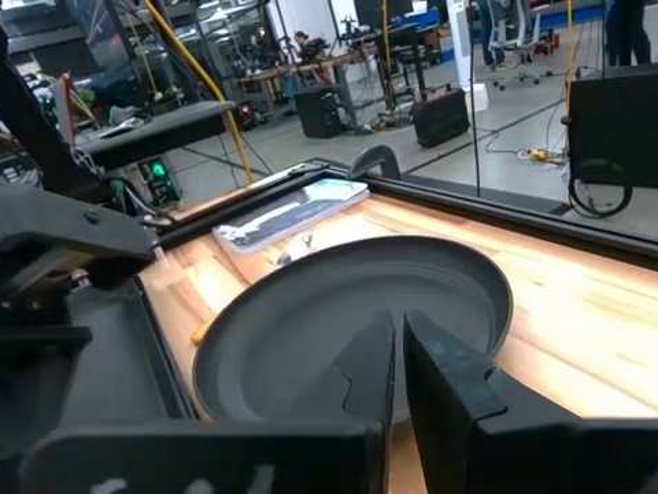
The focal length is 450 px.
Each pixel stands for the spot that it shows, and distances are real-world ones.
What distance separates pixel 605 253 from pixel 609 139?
206.9 centimetres

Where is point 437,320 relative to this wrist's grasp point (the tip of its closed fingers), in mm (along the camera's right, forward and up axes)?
(72, 253, -41)

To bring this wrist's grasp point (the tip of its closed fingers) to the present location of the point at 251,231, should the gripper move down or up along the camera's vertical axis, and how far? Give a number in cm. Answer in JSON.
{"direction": "up", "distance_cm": 4.2}

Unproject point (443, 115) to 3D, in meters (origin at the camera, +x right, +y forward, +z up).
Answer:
(0.975, 3.697, 1.110)

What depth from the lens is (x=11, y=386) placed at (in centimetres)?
17.5

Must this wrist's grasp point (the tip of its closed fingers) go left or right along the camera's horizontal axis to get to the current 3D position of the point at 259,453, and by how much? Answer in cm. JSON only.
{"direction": "left", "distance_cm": 2.4}

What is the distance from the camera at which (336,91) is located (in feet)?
15.931

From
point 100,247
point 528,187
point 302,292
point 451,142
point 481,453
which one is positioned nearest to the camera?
point 481,453

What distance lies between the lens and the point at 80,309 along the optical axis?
599 mm

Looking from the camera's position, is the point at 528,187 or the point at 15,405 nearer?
the point at 15,405

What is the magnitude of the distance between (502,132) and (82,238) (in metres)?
3.815

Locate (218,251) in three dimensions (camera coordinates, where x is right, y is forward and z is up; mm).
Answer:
(-153, 635, -7)

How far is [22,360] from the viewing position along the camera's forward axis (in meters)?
0.177

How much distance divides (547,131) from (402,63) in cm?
190.4

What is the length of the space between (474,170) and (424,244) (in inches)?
108.33

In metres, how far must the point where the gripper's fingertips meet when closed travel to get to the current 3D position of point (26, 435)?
0.154

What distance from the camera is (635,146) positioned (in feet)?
6.532

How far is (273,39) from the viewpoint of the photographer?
481.2 cm

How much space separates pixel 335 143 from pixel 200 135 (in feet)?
11.875

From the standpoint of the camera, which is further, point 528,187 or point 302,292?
point 528,187

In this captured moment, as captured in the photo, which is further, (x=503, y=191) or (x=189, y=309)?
(x=503, y=191)

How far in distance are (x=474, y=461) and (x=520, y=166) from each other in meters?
3.070

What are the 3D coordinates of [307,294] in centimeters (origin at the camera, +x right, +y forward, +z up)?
(-2.1, 45.3, -4.8)

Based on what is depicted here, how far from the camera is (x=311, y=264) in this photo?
0.467 m

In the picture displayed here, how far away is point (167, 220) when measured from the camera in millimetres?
763

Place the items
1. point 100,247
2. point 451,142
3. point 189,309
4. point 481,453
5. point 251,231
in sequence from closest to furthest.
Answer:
point 481,453 < point 100,247 < point 189,309 < point 251,231 < point 451,142

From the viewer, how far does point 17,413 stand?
0.173 metres
